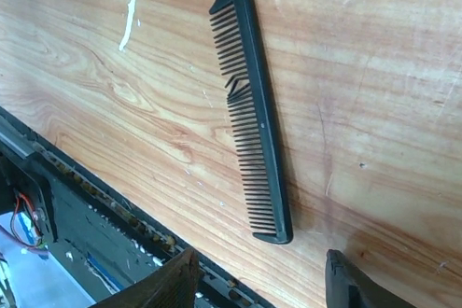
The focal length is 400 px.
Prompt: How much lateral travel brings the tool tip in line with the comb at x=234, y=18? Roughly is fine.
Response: left by 1 cm

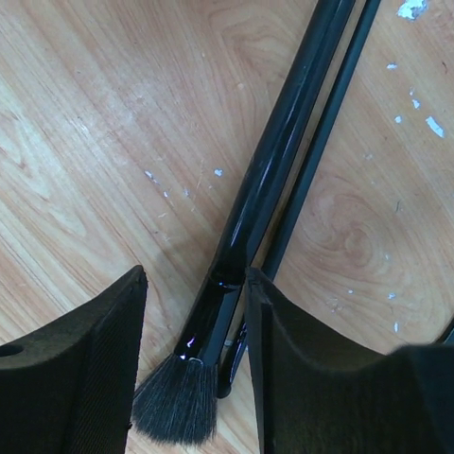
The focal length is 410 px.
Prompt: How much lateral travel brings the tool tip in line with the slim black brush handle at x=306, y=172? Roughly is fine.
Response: right by 4 cm

